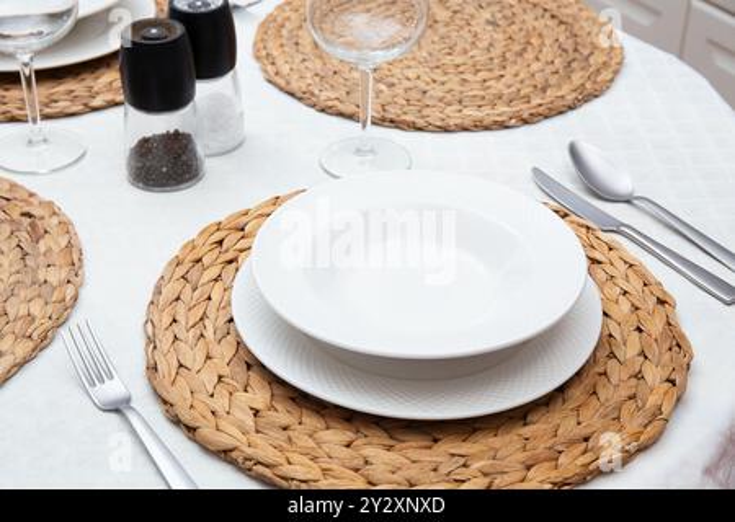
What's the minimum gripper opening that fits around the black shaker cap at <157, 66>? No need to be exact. 6 cm
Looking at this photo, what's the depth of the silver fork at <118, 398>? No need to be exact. 116 cm
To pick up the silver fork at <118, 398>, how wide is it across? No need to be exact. 2 cm
